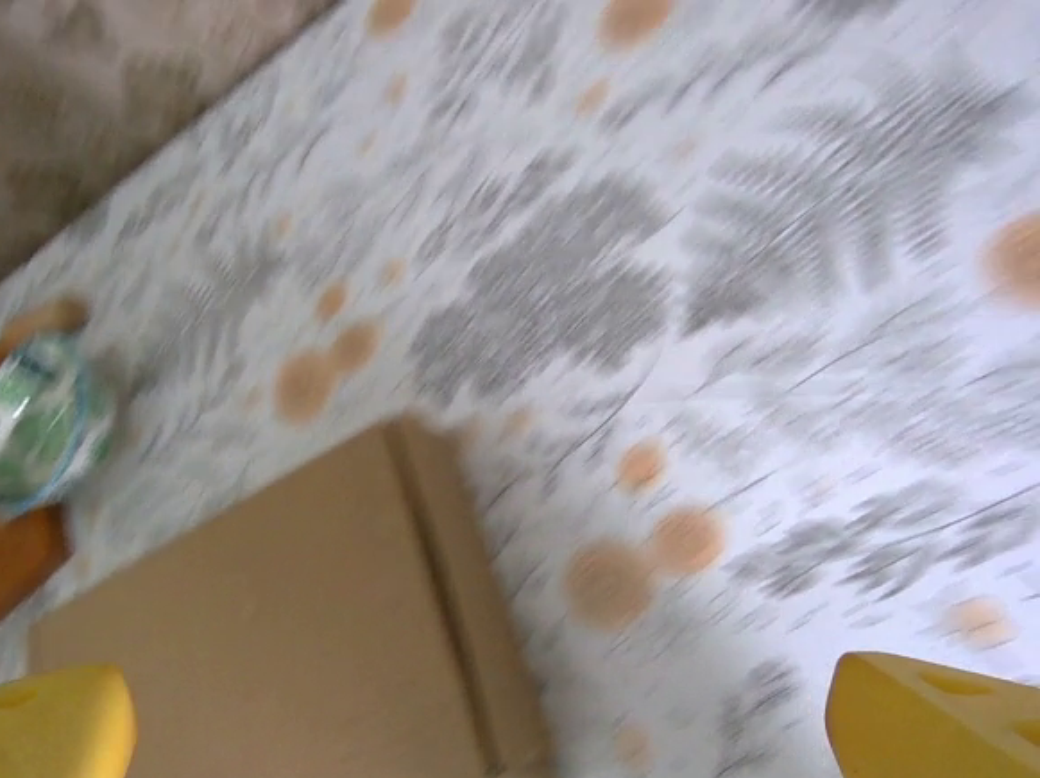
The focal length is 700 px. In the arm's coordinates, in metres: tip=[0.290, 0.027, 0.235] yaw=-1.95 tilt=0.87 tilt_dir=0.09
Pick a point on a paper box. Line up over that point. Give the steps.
Paper box: at (271, 662)
Where the gripper would land: (738, 662)
Error right in the picture ≈ -0.191 m
Error up in the picture ≈ 0.004 m
Picture right, in the arm's axes = (cos(yaw), sin(yaw)) = (cos(-1.95), sin(-1.95)) = (-0.370, -0.929)
Picture up, in the arm's axes = (-sin(yaw), cos(yaw)) = (0.929, -0.370)
Move = error right * picture right + error up * picture up = -0.191 * (-0.370, -0.929) + 0.004 * (0.929, -0.370) = (0.074, 0.176) m
Target = tip + move = (0.290, 0.027) + (0.074, 0.176) = (0.364, 0.203) m
Distance to move = sqrt(0.074^2 + 0.176^2) = 0.191 m
Already lined up (within 0.02 m)? 0.191 >= 0.02, so no
